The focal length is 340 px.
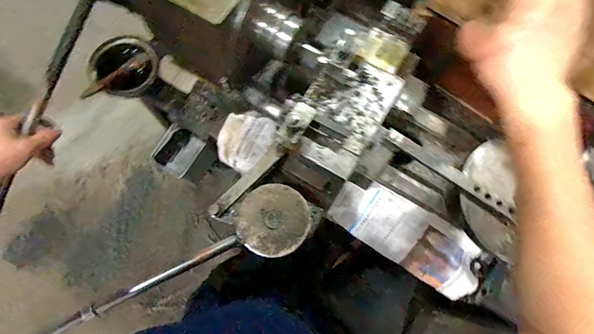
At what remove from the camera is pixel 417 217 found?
2.021ft

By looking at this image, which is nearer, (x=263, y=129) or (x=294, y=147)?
(x=294, y=147)

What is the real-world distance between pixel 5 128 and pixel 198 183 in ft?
1.409

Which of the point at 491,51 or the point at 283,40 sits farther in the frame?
the point at 283,40

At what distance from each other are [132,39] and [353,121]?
1.641 ft

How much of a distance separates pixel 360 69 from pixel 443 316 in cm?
87.8

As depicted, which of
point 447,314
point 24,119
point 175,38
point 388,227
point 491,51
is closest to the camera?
point 491,51

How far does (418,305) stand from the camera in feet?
3.436

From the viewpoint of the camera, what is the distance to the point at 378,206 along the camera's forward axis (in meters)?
0.629

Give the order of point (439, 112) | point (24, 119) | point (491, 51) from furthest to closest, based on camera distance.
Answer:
point (439, 112), point (24, 119), point (491, 51)

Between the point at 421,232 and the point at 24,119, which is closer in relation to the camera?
the point at 24,119

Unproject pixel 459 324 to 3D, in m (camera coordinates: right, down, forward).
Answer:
(0.478, 0.464, 1.014)

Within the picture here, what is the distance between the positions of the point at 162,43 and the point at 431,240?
2.105ft

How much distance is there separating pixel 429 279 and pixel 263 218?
13.47 inches

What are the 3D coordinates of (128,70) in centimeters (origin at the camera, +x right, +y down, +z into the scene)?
(-33.6, -19.3, 68.5)

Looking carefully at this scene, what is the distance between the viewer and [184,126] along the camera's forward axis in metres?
0.726

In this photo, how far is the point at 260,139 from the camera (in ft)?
2.211

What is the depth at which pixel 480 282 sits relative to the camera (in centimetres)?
61.6

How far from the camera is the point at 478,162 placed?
1.737ft

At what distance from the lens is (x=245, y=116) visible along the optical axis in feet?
2.160

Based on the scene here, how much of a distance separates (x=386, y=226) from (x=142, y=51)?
0.590m

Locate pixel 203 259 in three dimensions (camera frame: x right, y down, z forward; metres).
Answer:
(-0.129, 0.128, 0.476)

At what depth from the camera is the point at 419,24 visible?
21.98 inches
